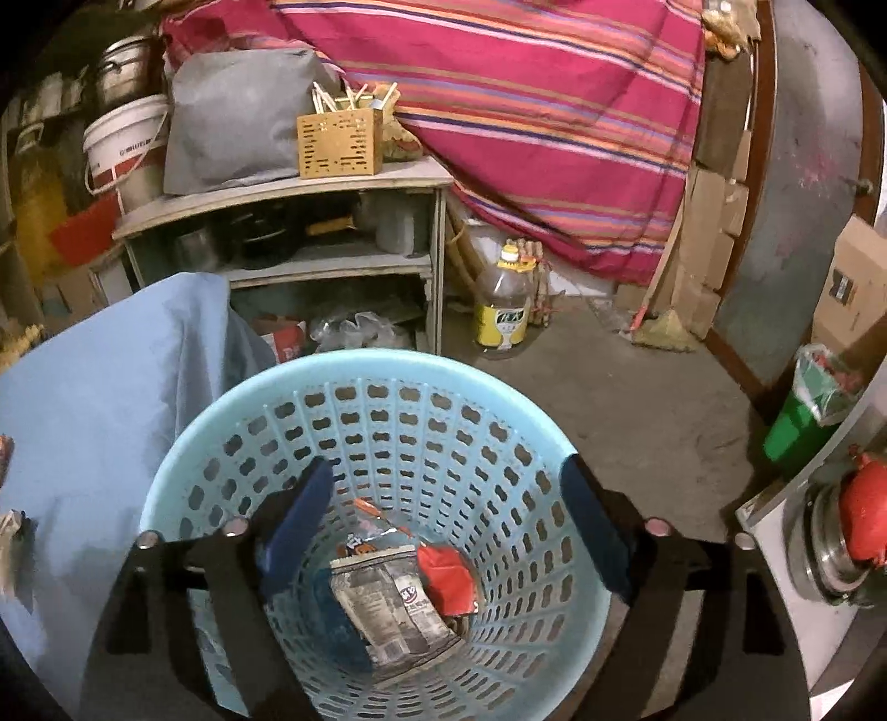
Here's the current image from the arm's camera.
The distance from the camera to the bottle at 506,284 is 92.6 centimetres.
Judging from the image, the bottle at 506,284 is about 33.8 centimetres long.
